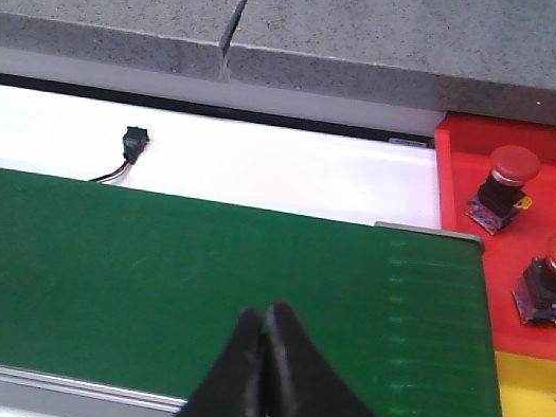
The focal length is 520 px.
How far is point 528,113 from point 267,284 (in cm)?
30.7

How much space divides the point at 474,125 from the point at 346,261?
23.8 centimetres

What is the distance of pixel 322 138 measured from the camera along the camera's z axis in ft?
1.809

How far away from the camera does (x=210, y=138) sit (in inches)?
21.31

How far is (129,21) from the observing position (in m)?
0.499

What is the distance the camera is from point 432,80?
1.569 ft

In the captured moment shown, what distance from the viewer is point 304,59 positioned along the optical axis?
48.2 centimetres

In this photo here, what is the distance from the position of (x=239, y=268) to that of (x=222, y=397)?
0.278m

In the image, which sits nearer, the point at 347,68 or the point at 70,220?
the point at 70,220

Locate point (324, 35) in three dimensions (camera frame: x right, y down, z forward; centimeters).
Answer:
(4.5, -16.6, 50.2)

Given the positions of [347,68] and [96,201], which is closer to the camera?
[96,201]

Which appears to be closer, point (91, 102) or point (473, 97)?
point (473, 97)

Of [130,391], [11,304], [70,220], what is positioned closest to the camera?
[130,391]

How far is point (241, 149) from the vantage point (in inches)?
20.95

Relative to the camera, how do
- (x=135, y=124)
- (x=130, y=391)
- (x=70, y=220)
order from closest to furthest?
(x=130, y=391)
(x=70, y=220)
(x=135, y=124)

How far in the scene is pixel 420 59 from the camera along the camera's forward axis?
19.06 inches

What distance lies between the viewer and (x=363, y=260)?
365 mm

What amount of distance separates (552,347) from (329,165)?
249 millimetres

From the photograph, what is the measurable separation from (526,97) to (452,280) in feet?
0.704

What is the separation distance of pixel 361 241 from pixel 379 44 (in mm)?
219

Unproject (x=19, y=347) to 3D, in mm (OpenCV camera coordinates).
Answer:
(-153, 83, 308)

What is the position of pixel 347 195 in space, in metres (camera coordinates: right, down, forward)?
(0.067, -0.013, 0.499)

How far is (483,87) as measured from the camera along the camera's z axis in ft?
1.556
